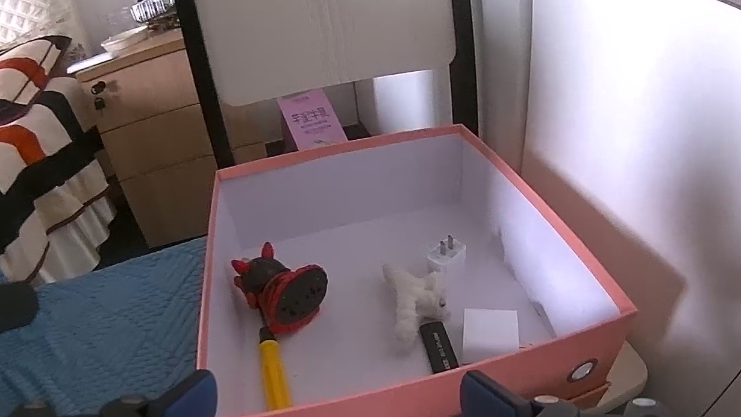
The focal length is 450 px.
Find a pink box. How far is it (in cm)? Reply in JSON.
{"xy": [309, 123], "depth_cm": 134.2}
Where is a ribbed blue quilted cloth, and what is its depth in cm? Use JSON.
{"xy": [119, 330], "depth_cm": 48.7}
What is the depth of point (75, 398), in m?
0.418
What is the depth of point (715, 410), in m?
0.276
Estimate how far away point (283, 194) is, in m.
0.533
